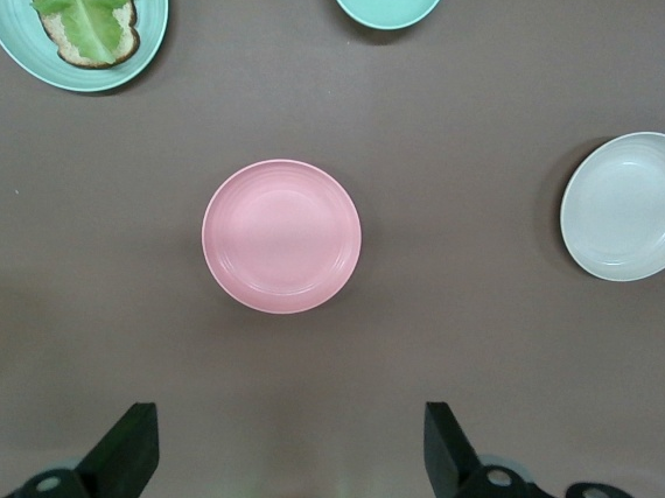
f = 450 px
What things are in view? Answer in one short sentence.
There is a pink plate, a white dish, a mint-green plate holding bread with lettuce, another mint-green dish, and two dark gripper fingers on a grey-brown surface.
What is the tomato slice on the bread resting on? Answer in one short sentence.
There is no tomato slice visible on the bread; it is topped with a green lettuce leaf.
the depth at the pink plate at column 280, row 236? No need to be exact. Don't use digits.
Five hundred eighty-two millimetres.
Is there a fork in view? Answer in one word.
No
